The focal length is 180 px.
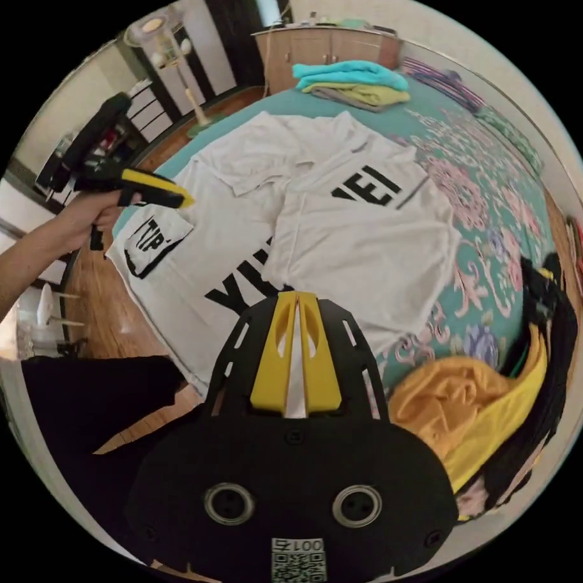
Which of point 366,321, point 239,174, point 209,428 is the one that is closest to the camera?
point 209,428

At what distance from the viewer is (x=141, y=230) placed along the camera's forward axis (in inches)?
10.90

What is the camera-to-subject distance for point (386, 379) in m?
0.193

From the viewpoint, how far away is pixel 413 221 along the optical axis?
23.0 cm

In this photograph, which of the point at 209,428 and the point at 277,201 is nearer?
the point at 209,428

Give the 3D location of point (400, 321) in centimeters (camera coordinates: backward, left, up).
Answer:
(-20.2, -13.9, -3.7)

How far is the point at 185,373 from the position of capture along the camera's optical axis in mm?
215

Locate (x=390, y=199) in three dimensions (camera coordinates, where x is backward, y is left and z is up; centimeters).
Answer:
(-24.2, -15.9, 14.9)

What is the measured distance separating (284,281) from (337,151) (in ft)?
0.894

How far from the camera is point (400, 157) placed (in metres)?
0.248

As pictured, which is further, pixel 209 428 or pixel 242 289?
pixel 242 289

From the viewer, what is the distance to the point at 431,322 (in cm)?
20.1

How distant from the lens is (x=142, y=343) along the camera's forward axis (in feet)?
2.830

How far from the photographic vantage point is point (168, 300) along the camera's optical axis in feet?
0.773

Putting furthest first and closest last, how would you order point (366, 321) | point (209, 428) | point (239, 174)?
point (239, 174) → point (366, 321) → point (209, 428)

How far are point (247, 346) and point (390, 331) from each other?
0.638 feet

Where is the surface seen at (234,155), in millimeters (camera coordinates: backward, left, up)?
(-298, 117, 280)

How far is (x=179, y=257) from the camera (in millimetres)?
251

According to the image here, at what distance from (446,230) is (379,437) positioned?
31.5 cm

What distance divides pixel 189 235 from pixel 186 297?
105mm

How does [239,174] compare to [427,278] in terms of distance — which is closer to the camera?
[427,278]

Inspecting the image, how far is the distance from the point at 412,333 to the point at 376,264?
0.104m
